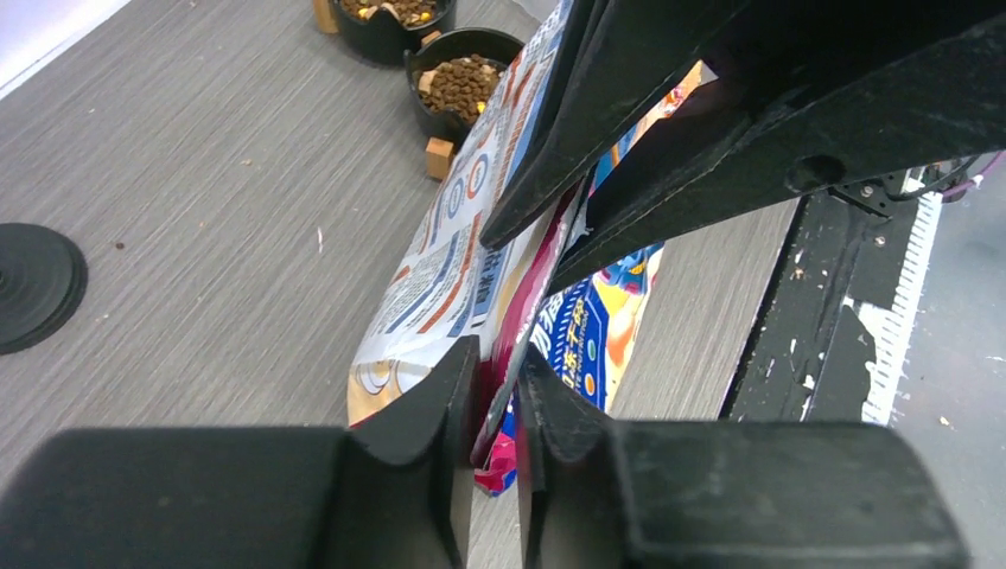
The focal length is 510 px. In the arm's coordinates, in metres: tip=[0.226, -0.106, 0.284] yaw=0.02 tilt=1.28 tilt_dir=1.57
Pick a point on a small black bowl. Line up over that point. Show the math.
Small black bowl: at (466, 42)
Where the gripper would land: (491, 348)
Error right in the picture ~ -0.013 m
Error up in the picture ~ 0.380 m
Picture right, in the arm's axes = (cos(yaw), sin(yaw)) = (cos(0.02), sin(0.02)) = (1.000, 0.020)
Picture up, in the arm's axes = (-sin(yaw), cos(yaw)) = (-0.020, 1.000)
Move = error right * picture right + error up * picture up = -0.013 * (1.000, 0.020) + 0.380 * (-0.020, 1.000) = (-0.021, 0.380) m
New position = tip + move = (0.226, -0.106) + (-0.021, 0.380) = (0.205, 0.274) m
Length of the move = sqrt((-0.021)**2 + 0.380**2) = 0.381 m
Lined up already (within 0.02 m)? 0.381 >= 0.02, so no
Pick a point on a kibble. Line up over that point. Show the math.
Kibble: at (456, 85)
Where the gripper would land: (491, 348)
Error right in the picture ~ -0.023 m
Error up in the picture ~ 0.323 m
Picture right, in the arm's axes = (cos(yaw), sin(yaw)) = (cos(0.02), sin(0.02)) = (1.000, 0.020)
Picture up, in the arm's axes = (-sin(yaw), cos(yaw)) = (-0.020, 1.000)
Move = error right * picture right + error up * picture up = -0.023 * (1.000, 0.020) + 0.323 * (-0.020, 1.000) = (-0.029, 0.323) m
New position = tip + move = (0.226, -0.106) + (-0.029, 0.323) = (0.197, 0.217) m
Length of the move = sqrt((-0.029)**2 + 0.323**2) = 0.324 m
Lined up already (within 0.02 m)? 0.324 >= 0.02, so no
